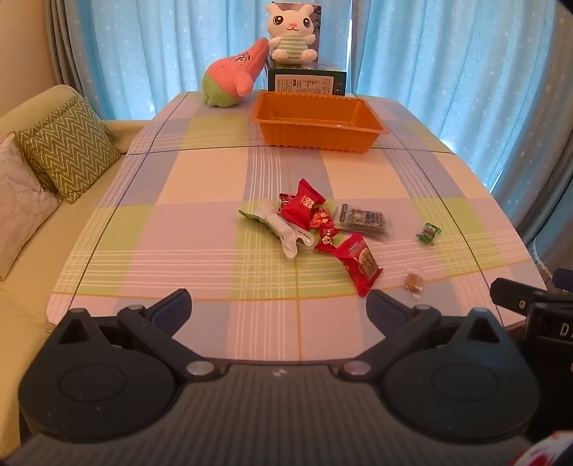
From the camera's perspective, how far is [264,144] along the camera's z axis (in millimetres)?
539

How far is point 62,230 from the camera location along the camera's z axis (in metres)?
0.777

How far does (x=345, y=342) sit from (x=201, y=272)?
18.9cm

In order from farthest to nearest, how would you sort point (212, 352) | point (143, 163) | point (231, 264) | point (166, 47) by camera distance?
point (166, 47)
point (143, 163)
point (231, 264)
point (212, 352)

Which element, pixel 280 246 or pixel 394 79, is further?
pixel 394 79

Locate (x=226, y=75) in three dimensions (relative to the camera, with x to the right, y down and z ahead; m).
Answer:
(-0.140, -0.404, 0.626)

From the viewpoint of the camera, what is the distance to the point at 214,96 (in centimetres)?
65.9

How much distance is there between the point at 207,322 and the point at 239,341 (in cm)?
4.3

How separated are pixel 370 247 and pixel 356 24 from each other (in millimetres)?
780

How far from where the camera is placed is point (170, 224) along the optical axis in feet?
1.230

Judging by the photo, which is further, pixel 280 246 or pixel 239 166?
pixel 239 166

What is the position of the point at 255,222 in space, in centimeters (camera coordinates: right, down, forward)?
(-3.3, -0.7, 38.3)

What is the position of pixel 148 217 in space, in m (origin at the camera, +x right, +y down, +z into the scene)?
(-0.204, -0.015, 0.384)

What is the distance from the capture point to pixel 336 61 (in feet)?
2.550

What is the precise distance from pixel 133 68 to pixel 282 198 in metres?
1.171

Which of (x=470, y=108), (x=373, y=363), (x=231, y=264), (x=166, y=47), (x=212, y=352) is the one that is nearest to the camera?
(x=373, y=363)

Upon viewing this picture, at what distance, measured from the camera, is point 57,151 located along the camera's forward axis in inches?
31.14

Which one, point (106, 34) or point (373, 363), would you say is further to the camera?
point (106, 34)

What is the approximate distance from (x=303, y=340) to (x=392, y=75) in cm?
96.7

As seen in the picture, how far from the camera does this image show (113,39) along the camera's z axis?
86.2 centimetres

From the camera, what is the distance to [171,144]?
539 mm

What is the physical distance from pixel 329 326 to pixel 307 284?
0.060 metres

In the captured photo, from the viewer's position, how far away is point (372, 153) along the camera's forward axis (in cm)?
53.3
